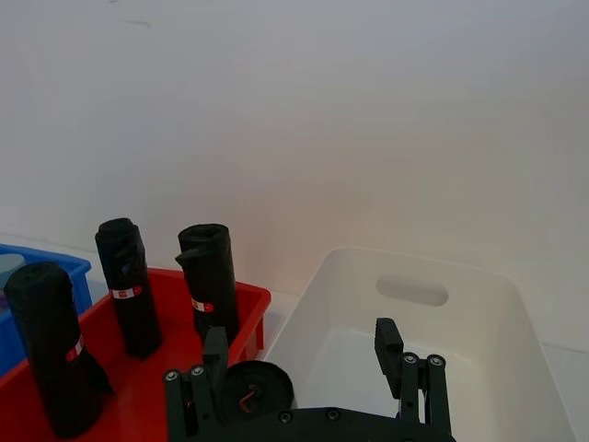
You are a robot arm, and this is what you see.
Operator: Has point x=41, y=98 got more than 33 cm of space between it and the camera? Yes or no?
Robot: yes
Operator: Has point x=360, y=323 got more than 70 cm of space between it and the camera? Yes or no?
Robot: no
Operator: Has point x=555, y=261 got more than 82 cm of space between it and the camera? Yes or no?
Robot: no
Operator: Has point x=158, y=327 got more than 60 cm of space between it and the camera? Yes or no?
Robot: no
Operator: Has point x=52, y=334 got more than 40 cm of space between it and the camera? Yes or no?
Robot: no
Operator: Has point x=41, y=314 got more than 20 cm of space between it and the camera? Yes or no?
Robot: yes
